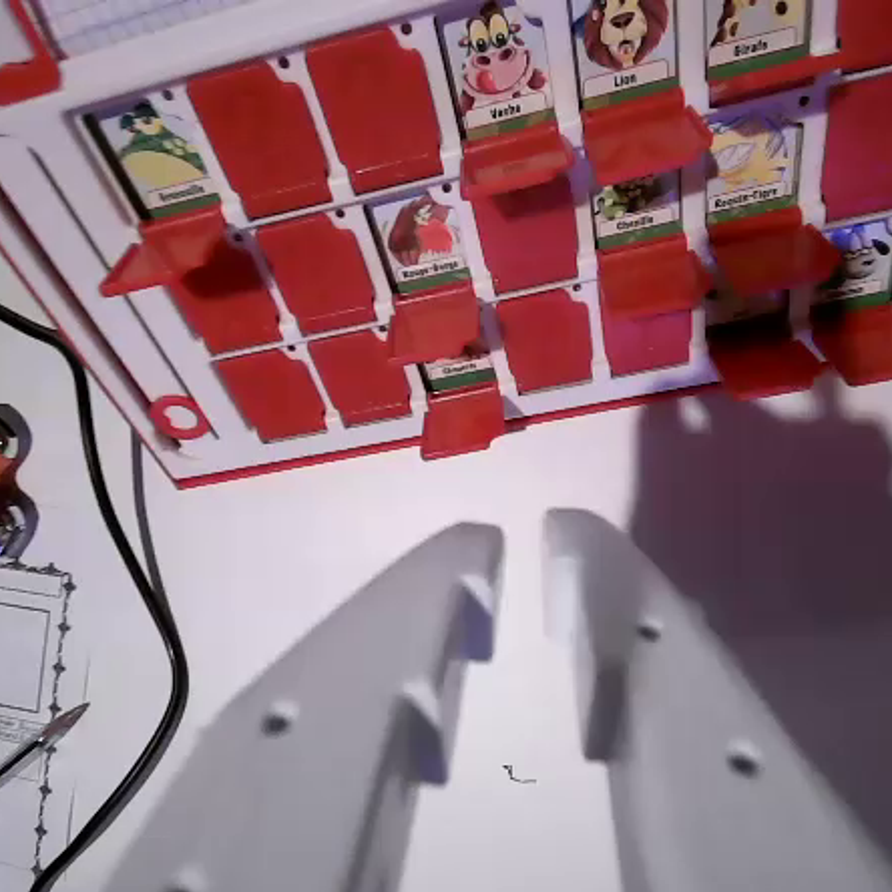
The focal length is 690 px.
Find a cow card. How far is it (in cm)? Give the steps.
Position in the image: (493, 45)
Edges: (451, 75), (545, 56)
Size in pixels = sqrt((545 - 451)**2 + (75 - 56)**2) = 96 px
Actual size ~ 2.4 cm
Depth = focal length * actual size / size in pixels = 690 * 2.4 / 96 = 17.2 cm
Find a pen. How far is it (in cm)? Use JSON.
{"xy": [65, 722], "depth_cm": 27.4}
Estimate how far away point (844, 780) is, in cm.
23.0
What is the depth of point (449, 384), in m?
0.236
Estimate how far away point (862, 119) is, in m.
0.180
